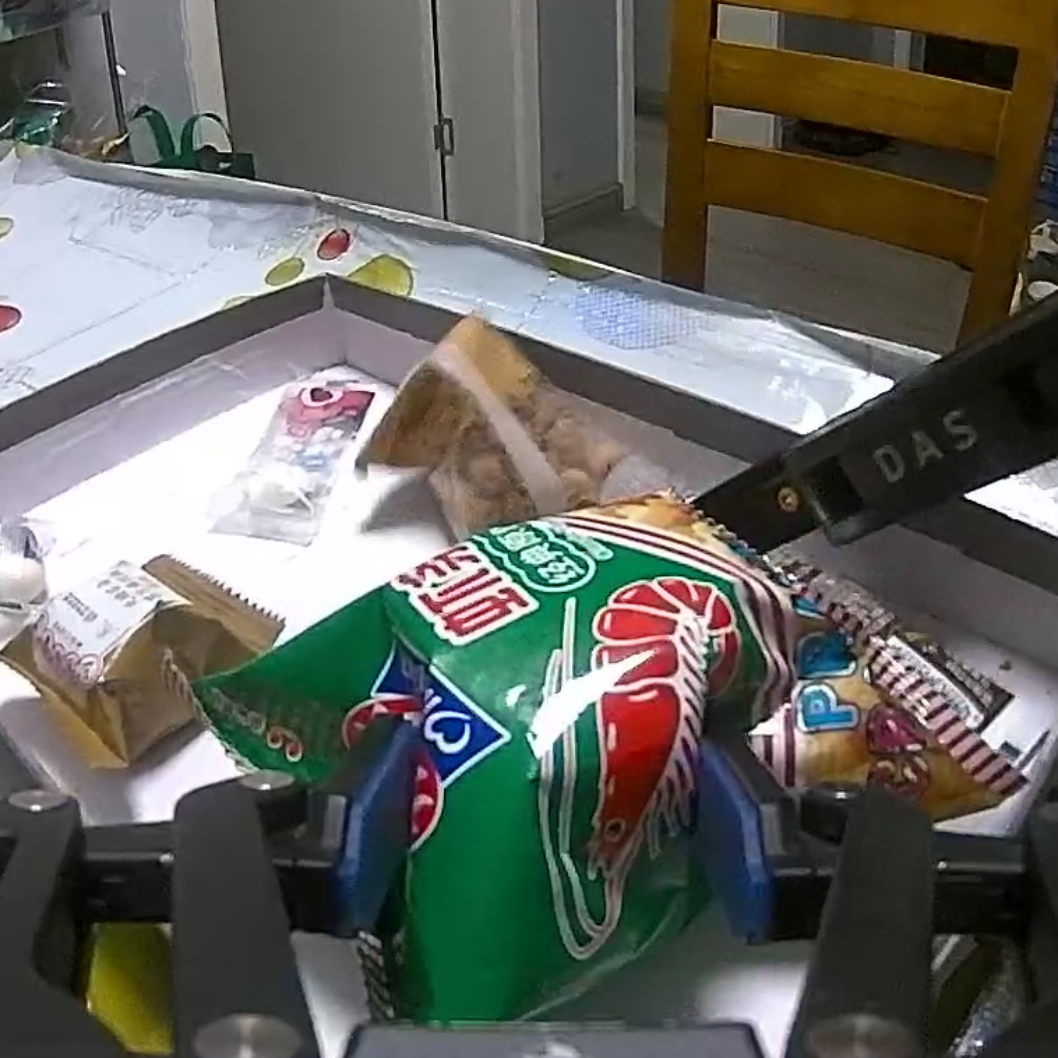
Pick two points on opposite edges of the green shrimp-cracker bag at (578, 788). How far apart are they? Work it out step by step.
Actual size ≈ 6.5 cm
Opposite edges: (434, 557), (669, 935)
Apparent size = √((669 − 434)² + (935 − 557)²) = 445 px
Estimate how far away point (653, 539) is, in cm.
16.7
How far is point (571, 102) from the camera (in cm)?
252.8
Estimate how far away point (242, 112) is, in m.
2.837
